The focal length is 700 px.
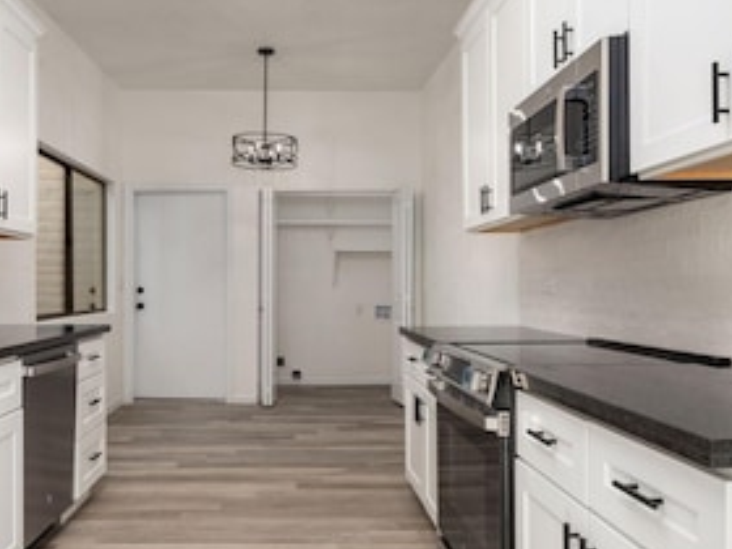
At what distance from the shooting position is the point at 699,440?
1071 millimetres

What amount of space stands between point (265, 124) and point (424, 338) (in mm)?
3417

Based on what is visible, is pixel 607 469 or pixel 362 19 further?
pixel 362 19

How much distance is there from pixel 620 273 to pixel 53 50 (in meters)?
3.85

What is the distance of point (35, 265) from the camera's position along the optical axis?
421cm

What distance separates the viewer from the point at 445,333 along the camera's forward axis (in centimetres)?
330

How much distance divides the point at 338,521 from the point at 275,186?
366 cm

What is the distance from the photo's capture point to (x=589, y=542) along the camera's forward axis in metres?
1.48

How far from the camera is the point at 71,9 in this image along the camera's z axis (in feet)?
14.1

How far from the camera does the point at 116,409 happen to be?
5.76 m

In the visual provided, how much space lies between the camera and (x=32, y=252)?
13.3 ft

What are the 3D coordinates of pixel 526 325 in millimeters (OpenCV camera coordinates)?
(821, 277, 3838)

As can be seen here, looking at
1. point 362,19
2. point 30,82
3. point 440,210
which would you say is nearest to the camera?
point 30,82

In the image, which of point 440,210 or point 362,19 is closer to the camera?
point 362,19

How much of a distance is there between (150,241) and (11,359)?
417 cm

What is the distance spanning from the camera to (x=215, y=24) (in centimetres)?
464

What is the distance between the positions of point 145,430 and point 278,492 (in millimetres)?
1834

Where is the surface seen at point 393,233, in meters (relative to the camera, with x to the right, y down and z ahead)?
(0.21, -0.37, 6.74)

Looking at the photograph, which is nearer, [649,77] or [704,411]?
[704,411]

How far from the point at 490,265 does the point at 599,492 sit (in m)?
3.08

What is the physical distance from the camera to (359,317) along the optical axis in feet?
24.2

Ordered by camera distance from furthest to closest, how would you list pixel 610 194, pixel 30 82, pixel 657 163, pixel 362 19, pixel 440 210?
pixel 440 210 > pixel 362 19 > pixel 30 82 > pixel 610 194 > pixel 657 163

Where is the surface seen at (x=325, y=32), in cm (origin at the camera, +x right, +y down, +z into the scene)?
(-31, -165, 487)
